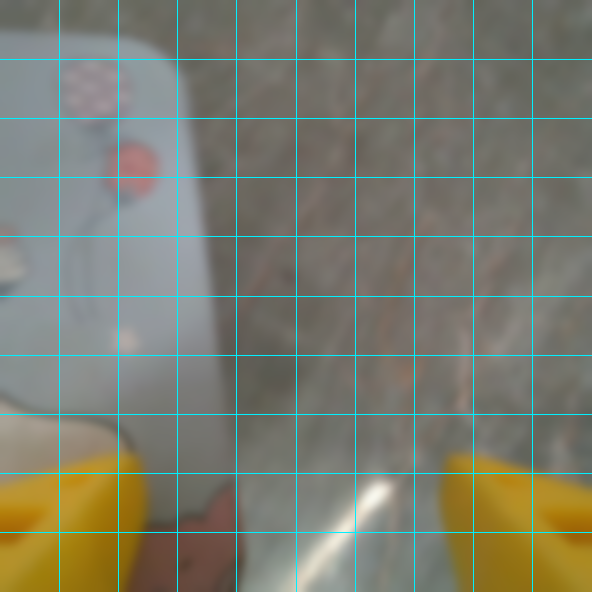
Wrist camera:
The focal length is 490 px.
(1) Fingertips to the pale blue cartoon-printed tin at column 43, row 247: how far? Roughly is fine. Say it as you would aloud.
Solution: Sixty-seven millimetres.
